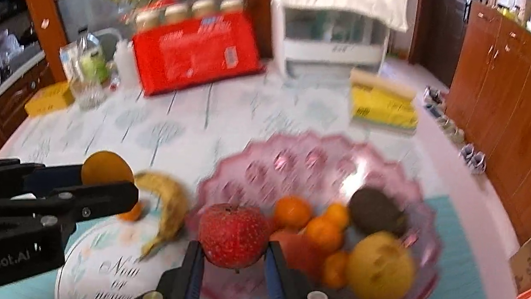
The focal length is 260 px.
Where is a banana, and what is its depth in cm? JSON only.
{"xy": [169, 191], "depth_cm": 34.3}
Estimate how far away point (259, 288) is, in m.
0.253
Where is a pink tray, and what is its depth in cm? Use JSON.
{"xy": [323, 170], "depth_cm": 33.7}
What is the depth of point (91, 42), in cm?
59.0
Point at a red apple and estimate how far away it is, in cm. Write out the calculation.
Position in the image: (233, 233)
Edge pixels: (198, 233), (268, 240)
Apparent span = sqrt((268 - 198)**2 + (240 - 233)**2) = 70 px
Physical span ~ 3.1 cm
Depth = focal length * physical span / apparent span = 260 * 3.1 / 70 = 11.5 cm
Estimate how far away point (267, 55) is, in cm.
67.8
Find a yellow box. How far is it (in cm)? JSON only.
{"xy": [51, 98], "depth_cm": 60.7}
